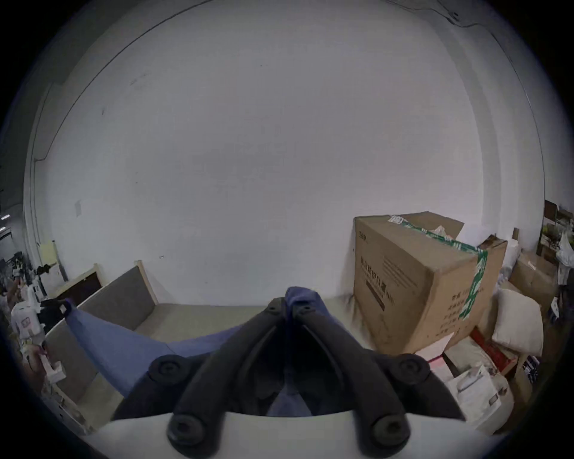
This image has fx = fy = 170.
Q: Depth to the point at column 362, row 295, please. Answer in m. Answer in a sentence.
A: The point at column 362, row 295 has a depth from the camera of 0.839m.
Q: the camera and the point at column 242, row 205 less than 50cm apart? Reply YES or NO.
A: NO
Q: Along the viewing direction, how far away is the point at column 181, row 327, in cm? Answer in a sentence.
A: The range from the camera to the point at column 181, row 327 is 81.5cm.
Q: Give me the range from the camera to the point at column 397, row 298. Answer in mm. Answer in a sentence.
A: Seen from the camera, the point at column 397, row 298 lies at a depth of 482mm.
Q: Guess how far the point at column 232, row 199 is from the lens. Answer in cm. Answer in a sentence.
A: Measured from the camera, the point at column 232, row 199 is 87.4cm away.
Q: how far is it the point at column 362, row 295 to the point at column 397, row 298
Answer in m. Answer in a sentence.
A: The vector from the point at column 362, row 295 to the point at column 397, row 298 has a length of 0.379m.
